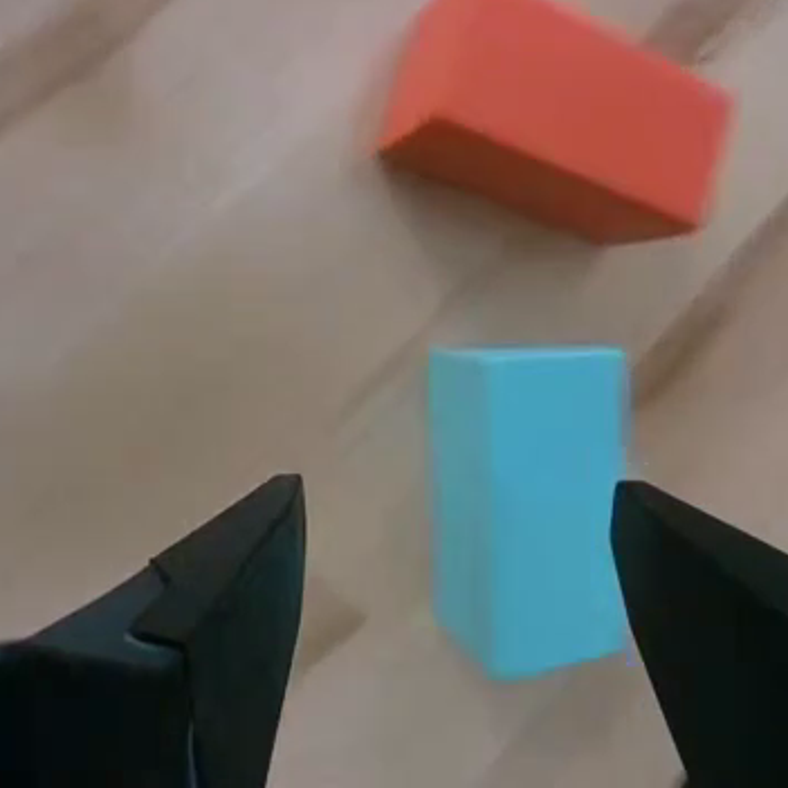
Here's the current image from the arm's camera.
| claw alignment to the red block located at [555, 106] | 0.6 in to the right, then 2.3 in up |
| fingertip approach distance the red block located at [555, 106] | 1.7 in |
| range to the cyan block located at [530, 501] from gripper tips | 1.1 in |
